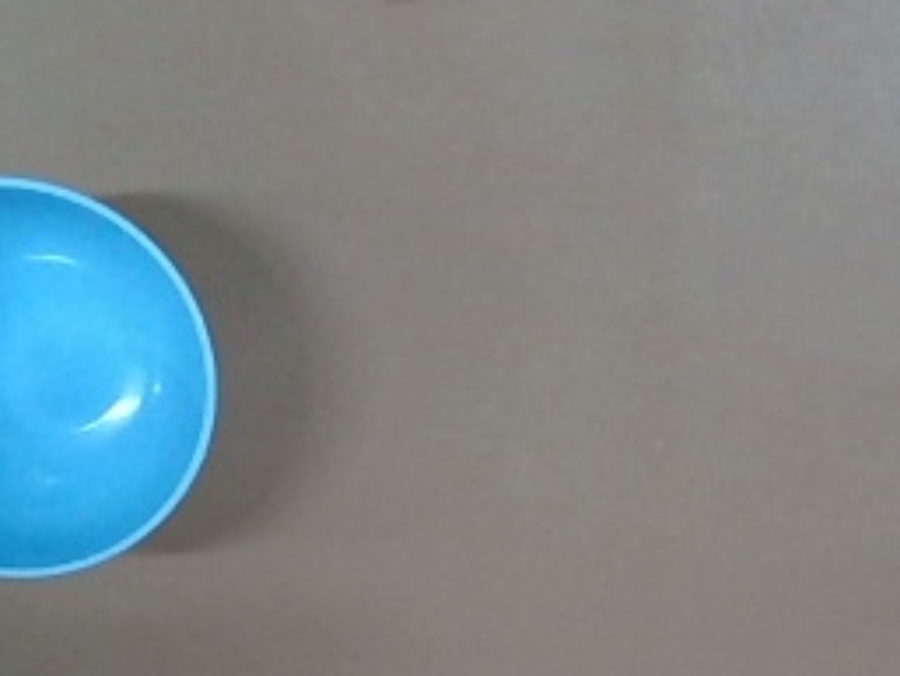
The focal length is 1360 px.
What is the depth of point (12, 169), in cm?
48.8
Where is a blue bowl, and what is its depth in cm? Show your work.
Location: (8, 352)
Edges: (8, 180), (8, 576)
Size in the image = 576 − 180 = 396 px
Actual size ≈ 13.3 cm
Depth = focal length × actual size ÷ size in the image = 1360 × 13.3 ÷ 396 = 45.7 cm
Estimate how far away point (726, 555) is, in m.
0.539
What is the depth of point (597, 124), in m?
0.500
